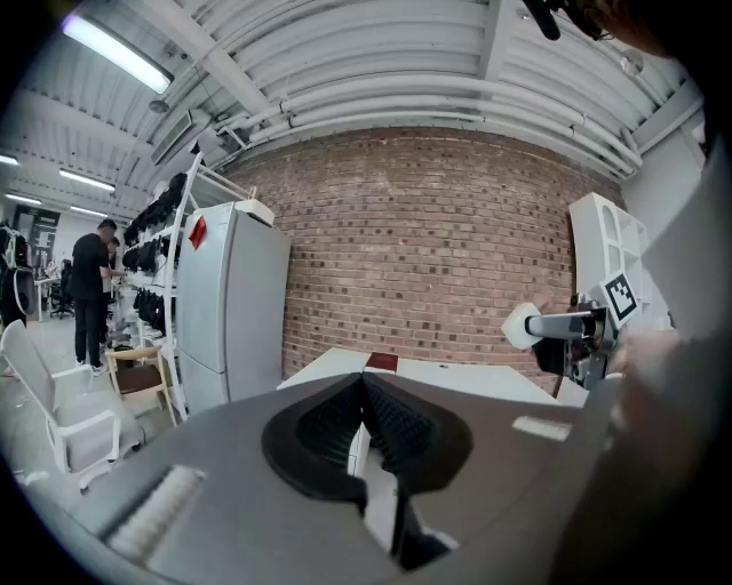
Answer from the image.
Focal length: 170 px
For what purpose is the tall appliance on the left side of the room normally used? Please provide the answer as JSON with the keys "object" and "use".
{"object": "refrigerator", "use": "keeping food and drinks cold"}
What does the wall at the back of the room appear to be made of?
Reddish-brown brick
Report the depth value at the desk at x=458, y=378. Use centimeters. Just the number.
80.9
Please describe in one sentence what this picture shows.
The picture is a wide-angle view past a dark gripper into an indoor workspace with a patterned wall, a refrigerator, chairs, shelving and people standing in the background on the left.
